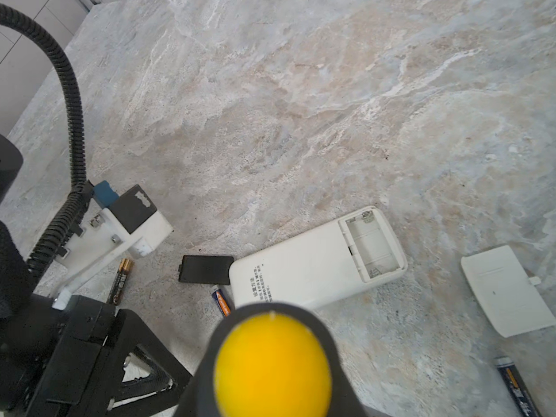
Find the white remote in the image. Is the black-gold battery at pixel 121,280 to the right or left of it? left
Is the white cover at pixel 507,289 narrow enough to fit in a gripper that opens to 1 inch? no
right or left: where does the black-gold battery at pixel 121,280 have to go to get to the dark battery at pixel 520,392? right
